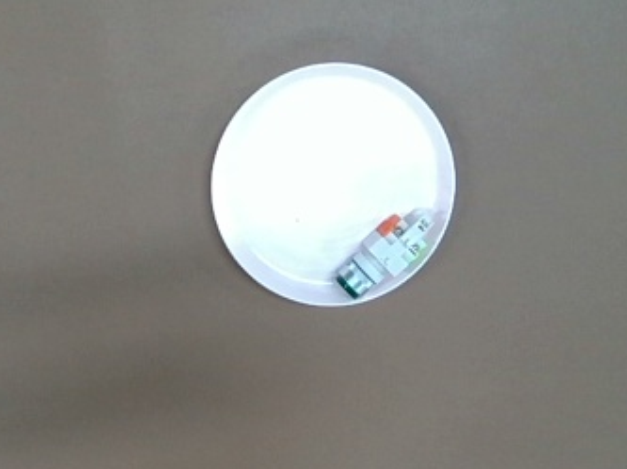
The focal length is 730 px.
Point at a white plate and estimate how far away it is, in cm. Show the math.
Location: (334, 149)
Opposite edges: (211, 185), (454, 185)
Apparent size = 454 - 211 = 243 px
Physical size: about 18.6 cm
Depth = focal length * physical size / apparent size = 730 * 18.6 / 243 = 55.9 cm
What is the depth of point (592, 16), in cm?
53.8
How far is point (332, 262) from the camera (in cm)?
58.1
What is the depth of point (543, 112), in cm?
55.3
